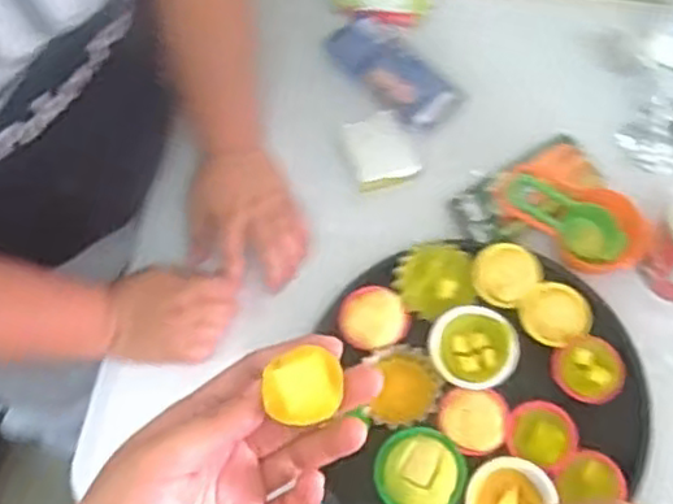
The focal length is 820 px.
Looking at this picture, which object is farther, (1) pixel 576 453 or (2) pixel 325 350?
(1) pixel 576 453

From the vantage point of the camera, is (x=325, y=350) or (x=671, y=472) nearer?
(x=325, y=350)

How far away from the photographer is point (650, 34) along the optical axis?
2.489 ft

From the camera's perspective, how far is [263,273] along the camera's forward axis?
0.73m

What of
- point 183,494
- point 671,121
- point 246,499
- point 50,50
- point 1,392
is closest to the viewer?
point 183,494

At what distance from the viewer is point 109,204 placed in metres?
0.72

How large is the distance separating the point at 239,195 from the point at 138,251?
0.11 meters

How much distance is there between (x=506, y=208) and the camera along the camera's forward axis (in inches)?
28.63

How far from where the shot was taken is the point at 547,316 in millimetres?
688

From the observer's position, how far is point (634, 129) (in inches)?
29.82

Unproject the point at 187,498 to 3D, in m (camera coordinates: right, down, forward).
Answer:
(-0.059, 0.098, 0.332)

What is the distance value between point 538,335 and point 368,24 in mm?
354

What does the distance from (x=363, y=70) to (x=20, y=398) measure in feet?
2.03

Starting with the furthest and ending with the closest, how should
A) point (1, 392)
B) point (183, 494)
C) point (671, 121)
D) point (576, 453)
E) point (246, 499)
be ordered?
point (1, 392)
point (671, 121)
point (576, 453)
point (246, 499)
point (183, 494)

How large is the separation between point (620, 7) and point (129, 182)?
1.597 ft

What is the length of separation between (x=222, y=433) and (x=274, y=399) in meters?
0.03

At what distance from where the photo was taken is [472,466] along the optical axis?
2.122ft

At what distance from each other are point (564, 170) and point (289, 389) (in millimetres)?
469

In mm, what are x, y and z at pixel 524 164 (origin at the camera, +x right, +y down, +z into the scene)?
(171, -80, 740)

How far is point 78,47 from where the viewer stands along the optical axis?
0.54 m

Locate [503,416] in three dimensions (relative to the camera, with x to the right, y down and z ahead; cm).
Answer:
(13.5, 13.3, 65.8)

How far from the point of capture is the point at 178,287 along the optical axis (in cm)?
69.9

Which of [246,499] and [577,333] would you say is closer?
[246,499]
